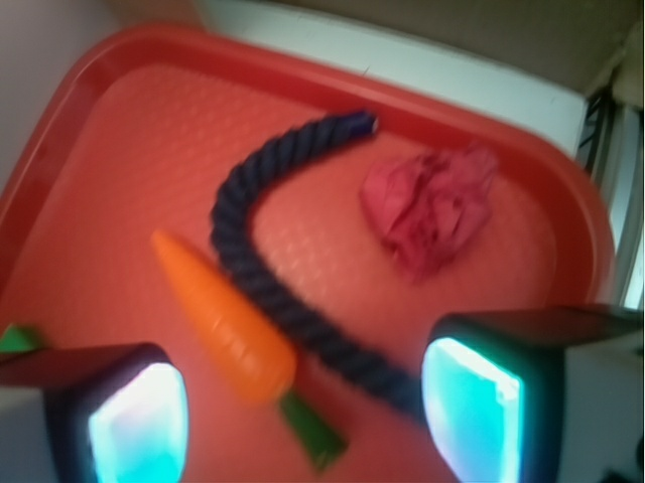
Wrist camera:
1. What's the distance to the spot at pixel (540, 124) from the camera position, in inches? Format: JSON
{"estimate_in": 6.4}
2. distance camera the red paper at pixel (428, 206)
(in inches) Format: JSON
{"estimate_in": 4.7}
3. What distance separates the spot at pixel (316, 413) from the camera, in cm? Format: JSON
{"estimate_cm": 12.6}
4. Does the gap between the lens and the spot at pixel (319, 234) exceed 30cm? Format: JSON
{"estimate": false}
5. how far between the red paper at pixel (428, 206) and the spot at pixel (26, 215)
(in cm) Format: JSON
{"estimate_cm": 22.0}
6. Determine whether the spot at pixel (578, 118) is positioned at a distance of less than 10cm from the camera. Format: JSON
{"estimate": false}
